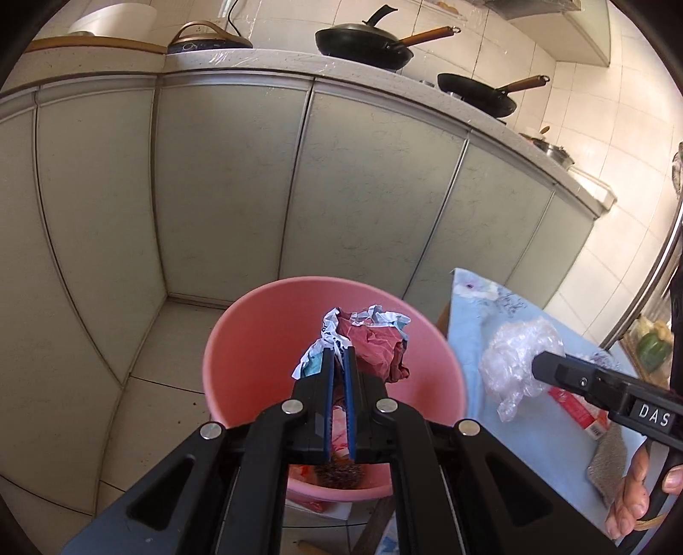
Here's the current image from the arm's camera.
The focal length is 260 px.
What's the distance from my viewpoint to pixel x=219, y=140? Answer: 492 mm
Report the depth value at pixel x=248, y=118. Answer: 471 mm
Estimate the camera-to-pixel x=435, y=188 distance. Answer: 614 mm
